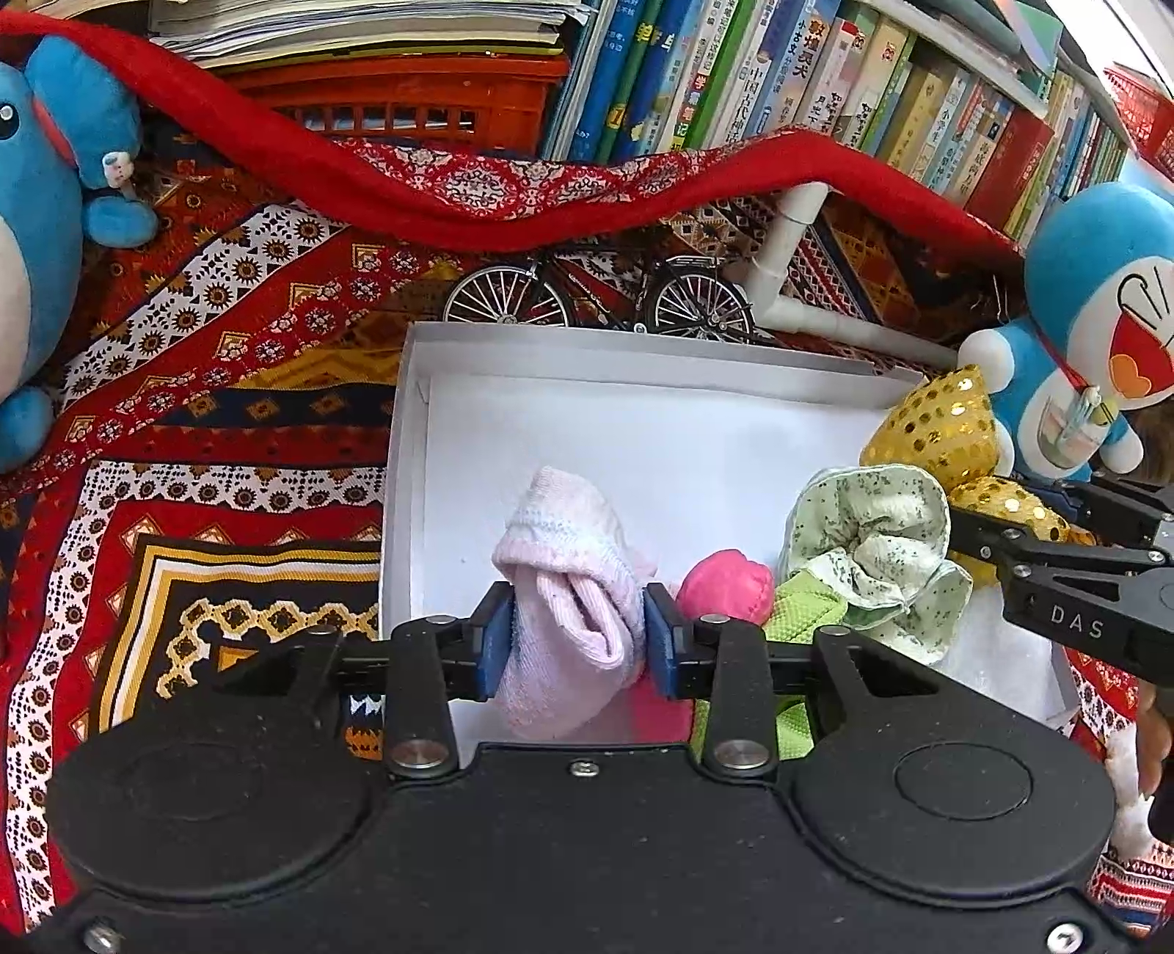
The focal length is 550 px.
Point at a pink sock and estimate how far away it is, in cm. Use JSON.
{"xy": [566, 586], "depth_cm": 13.0}
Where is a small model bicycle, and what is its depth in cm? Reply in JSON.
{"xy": [700, 304], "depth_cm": 29.9}
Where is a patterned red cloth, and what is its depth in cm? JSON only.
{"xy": [220, 411], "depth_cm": 21.2}
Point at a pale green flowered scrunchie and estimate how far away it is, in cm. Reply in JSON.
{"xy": [873, 542], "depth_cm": 18.8}
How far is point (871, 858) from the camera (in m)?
0.039
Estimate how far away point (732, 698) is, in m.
0.072
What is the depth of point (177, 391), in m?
0.210
